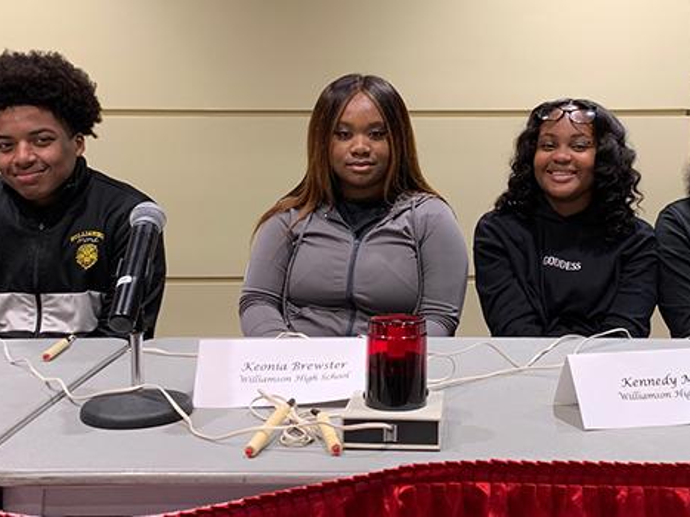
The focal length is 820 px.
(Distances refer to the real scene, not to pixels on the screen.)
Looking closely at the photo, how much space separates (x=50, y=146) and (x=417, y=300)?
2.80 ft

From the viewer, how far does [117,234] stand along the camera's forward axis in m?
1.83

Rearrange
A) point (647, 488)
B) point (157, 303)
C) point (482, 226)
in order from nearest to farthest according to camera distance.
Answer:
point (647, 488) < point (157, 303) < point (482, 226)

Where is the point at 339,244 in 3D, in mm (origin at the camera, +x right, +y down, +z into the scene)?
(-11, -30, 1785)

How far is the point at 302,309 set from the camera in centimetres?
180

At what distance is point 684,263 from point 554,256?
0.92ft

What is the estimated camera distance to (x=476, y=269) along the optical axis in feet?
6.18

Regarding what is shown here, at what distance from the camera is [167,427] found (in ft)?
3.19

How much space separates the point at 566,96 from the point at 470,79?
30 cm

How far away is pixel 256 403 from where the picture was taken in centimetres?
104

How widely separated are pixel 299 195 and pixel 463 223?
83 centimetres

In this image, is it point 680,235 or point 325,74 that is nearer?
point 680,235

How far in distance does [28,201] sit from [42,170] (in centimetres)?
9

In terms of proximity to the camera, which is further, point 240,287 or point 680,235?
point 240,287

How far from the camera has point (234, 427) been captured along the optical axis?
3.19 feet

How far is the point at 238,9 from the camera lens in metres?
2.49

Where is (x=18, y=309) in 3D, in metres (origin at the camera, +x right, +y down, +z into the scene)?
(-0.69, 0.11, 1.82)

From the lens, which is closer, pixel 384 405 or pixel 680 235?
pixel 384 405

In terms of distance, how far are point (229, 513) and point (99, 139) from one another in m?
2.01

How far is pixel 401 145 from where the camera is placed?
1.82 m

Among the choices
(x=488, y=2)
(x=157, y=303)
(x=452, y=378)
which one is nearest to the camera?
(x=452, y=378)

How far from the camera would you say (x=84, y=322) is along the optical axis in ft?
5.96

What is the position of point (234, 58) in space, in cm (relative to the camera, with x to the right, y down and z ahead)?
(-33, -60, 251)
